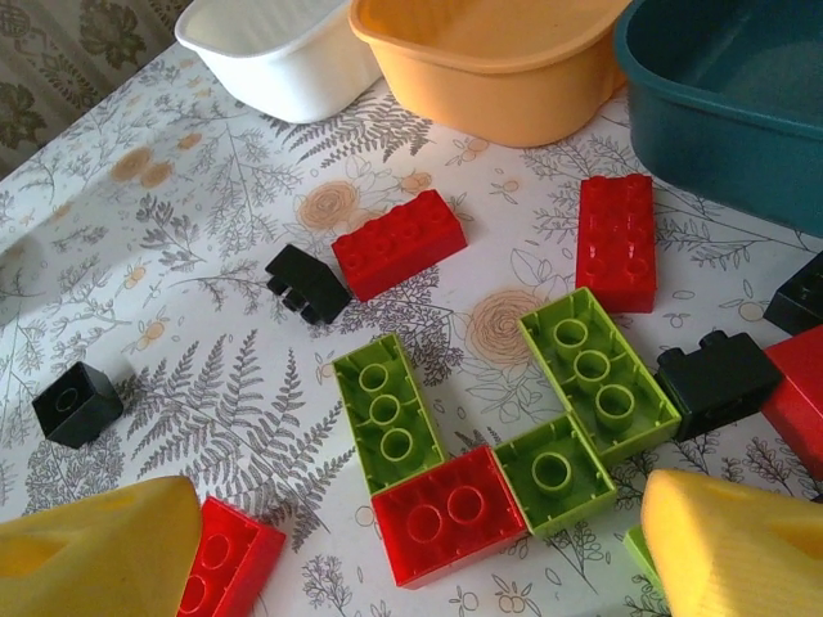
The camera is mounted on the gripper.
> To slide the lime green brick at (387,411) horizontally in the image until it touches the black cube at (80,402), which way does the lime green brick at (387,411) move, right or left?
Left
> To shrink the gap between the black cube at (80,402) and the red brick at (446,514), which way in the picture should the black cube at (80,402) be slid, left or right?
Right
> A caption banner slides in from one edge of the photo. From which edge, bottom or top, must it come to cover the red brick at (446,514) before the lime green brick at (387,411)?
Bottom
